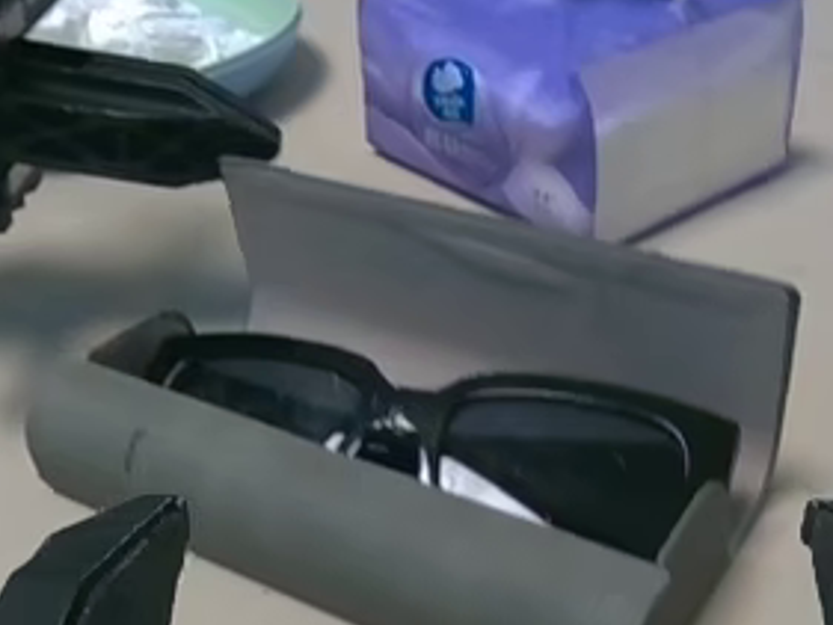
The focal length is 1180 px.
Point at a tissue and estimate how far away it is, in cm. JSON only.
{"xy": [585, 84], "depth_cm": 33.4}
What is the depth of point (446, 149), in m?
0.388
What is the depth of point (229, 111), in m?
0.296
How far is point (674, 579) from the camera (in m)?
0.212
